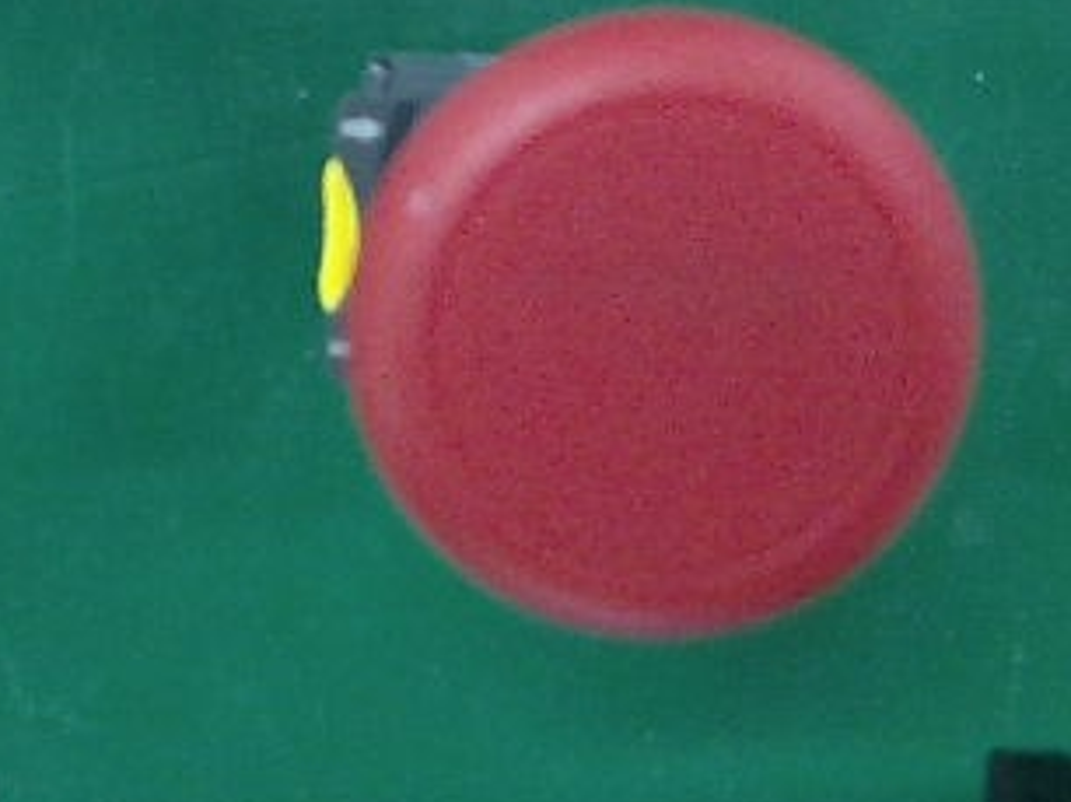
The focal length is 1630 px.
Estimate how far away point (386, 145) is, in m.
0.161
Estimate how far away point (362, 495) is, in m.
0.172
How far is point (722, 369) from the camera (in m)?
0.138
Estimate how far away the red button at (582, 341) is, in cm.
14.2
